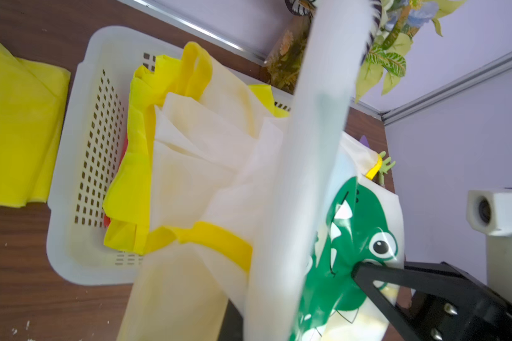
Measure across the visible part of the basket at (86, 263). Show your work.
Physical span ≈ 26.2 cm
Opposite edges: (84, 284), (133, 30)
Apparent span = √((133 - 84)² + (284 - 30)²) = 259 px
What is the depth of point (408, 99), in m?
0.685
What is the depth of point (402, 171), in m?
0.700
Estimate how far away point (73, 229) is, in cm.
19.5
